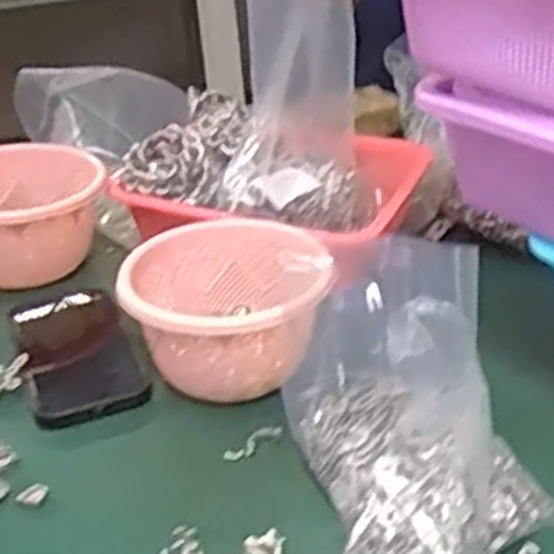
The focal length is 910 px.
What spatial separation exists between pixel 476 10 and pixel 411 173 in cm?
27.4

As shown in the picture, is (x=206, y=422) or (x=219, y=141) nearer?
(x=206, y=422)

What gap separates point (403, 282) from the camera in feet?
1.905

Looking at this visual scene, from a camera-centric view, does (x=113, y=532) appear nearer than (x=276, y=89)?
Yes

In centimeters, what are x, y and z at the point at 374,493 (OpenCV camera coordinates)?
(5.8, 12.6, 53.9)

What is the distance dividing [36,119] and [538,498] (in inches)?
24.27

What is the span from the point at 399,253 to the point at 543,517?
182 millimetres

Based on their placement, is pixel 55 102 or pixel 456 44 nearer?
pixel 456 44

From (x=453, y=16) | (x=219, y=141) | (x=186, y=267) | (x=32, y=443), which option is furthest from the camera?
(x=219, y=141)

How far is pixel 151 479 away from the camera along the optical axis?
1.969ft

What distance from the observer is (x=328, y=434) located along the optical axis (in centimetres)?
57.5

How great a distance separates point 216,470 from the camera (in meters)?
0.605

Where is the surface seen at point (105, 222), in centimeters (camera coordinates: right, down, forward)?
(-16.3, -5.3, 89.1)

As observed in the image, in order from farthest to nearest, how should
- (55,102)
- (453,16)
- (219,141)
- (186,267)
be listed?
(55,102) → (219,141) → (186,267) → (453,16)

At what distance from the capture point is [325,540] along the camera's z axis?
21.57 inches

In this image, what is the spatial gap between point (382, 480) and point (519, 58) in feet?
0.913

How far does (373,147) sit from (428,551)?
0.413 metres

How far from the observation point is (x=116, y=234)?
895mm

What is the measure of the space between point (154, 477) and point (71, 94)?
0.452m

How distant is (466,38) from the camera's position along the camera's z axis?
0.552 metres

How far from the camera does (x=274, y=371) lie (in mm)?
649

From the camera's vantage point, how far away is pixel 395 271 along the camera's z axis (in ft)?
1.910

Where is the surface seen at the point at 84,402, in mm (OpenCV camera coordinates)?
(-132, 86, 656)
